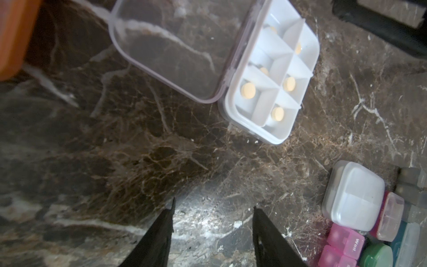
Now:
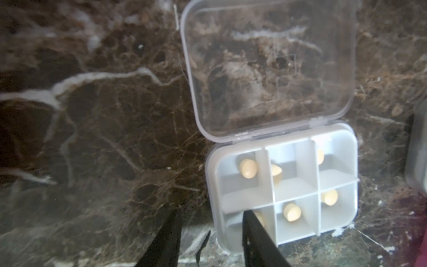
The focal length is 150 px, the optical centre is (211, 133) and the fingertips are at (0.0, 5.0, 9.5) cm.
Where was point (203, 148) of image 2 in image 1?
[223, 136]
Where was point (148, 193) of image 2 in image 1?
[166, 155]
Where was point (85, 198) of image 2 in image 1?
[101, 135]
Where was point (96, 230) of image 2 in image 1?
[95, 174]
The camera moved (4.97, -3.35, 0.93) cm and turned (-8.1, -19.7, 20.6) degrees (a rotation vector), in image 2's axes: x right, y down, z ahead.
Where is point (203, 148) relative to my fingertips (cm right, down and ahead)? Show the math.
In image 1: (223, 136)
Lens distortion: small
With the camera's turn undone = (223, 136) rotated by (8.1, 19.7, -20.6) degrees = (274, 99)
Disparity in x = 274 − 203 = 71 px
Pixels from centre = 274 − 211 = 63 px
Depth = (focal length × move right − pixels from centre × move ahead) ÷ disparity = (150 × 4.97 − 63 × 0.93) ÷ 71 = (745.5 − 58.59) ÷ 71 = 686.91 ÷ 71 = 9.7 cm
Right of the camera = (x − centre x) × depth ÷ focal length = (203 − 211) × 9.7 ÷ 150 = -0.5 cm
Down from the camera = (y − centre y) × depth ÷ focal length = (148 − 133) × 9.7 ÷ 150 = 1.0 cm
From the fingertips = (right, down, depth) − fingertips = (-0.5, 1.0, 9.7) − (0.0, 5.0, 9.5) = (-0.5, -4.0, 0.2) cm
Between the fingers? no
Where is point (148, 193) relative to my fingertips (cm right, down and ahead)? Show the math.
In image 1: (166, 155)
Lens distortion: small
With the camera's turn undone = (166, 155) rotated by (8.1, 19.7, -20.6) degrees = (224, 138)
Disparity in x = 224 − 148 = 76 px
Pixels from centre = 224 − 211 = 13 px
Depth = (focal length × move right − pixels from centre × move ahead) ÷ disparity = (150 × 4.97 − 13 × 0.93) ÷ 76 = (745.5 − 12.09) ÷ 76 = 733.41 ÷ 76 = 9.7 cm
Right of the camera ≈ -4.1 cm
Down from the camera ≈ 3.6 cm
From the fingertips = (right, down, depth) − fingertips = (-4.1, 3.6, 9.7) − (0.0, 5.0, 9.5) = (-4.1, -1.4, 0.2) cm
Between the fingers? maybe
